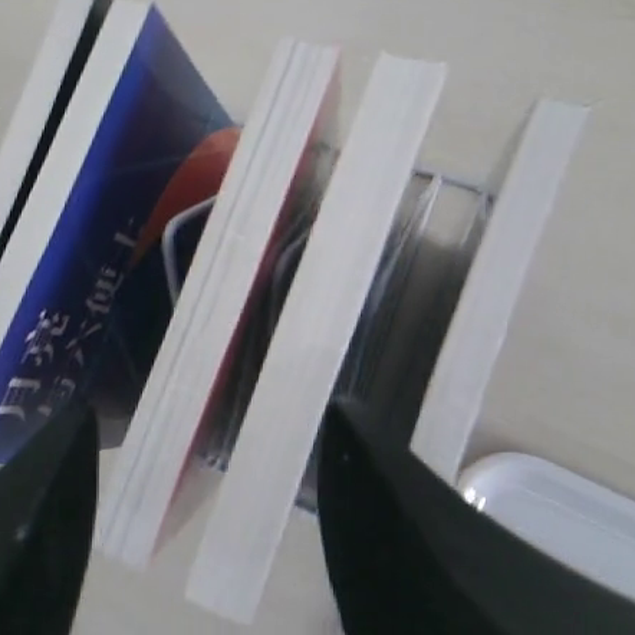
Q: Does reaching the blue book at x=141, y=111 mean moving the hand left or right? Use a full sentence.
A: Aligning the TCP with the blue book at x=141, y=111 requires a shift to the left.
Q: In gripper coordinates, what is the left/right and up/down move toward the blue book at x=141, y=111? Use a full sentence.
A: In the gripper's own frame, pointing the fingers straight at the blue book at x=141, y=111 calls for a shift of 0.020 m left and 0.039 m up.
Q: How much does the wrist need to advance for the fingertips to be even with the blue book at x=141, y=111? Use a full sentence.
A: Along where the gripper points, the separation between its tips and the blue book at x=141, y=111 is 0.116 m.
